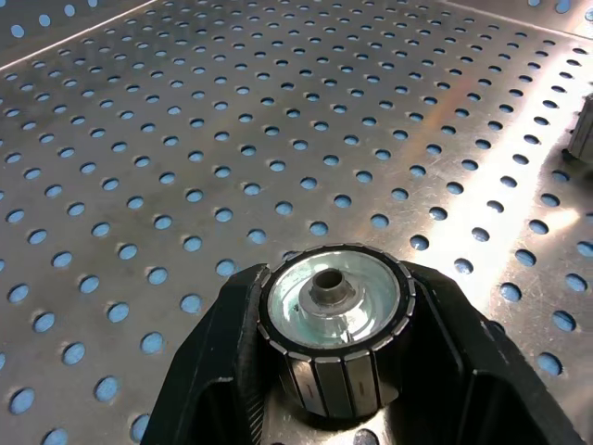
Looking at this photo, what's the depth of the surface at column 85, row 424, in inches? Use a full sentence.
In camera coordinates, the surface at column 85, row 424 has a depth of 3.8 in.

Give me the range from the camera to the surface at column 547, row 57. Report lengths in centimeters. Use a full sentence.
Seen from the camera, the surface at column 547, row 57 lies at a depth of 21.0 cm.

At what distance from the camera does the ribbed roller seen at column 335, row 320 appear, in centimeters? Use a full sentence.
The camera is separated from the ribbed roller seen at column 335, row 320 by 7.9 cm.

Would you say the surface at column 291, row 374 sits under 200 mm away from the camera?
yep

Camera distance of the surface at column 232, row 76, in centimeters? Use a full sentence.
The surface at column 232, row 76 lies at roughly 20.2 cm from the camera.

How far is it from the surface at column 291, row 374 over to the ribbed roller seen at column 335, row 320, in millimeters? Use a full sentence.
The distance separating the surface at column 291, row 374 and the ribbed roller seen at column 335, row 320 is roughly 15 mm.

